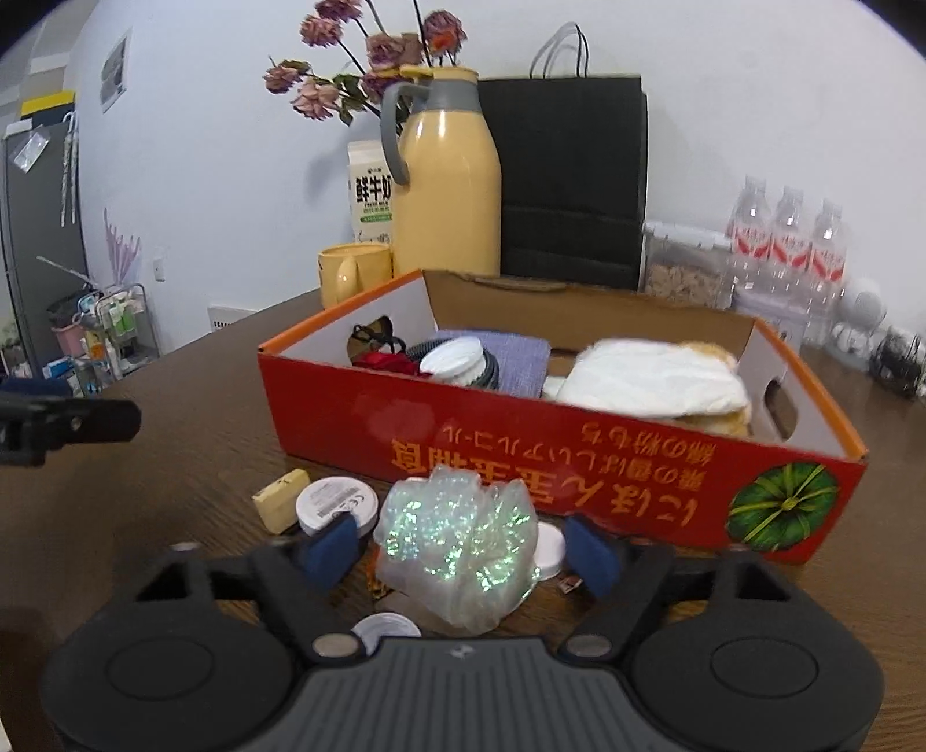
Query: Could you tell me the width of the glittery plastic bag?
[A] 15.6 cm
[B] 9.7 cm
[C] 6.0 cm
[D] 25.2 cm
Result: C
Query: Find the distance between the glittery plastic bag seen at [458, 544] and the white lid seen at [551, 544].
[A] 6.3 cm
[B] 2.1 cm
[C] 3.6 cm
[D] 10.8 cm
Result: A
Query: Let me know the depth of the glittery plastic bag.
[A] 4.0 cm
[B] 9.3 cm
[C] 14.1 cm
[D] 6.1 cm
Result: C
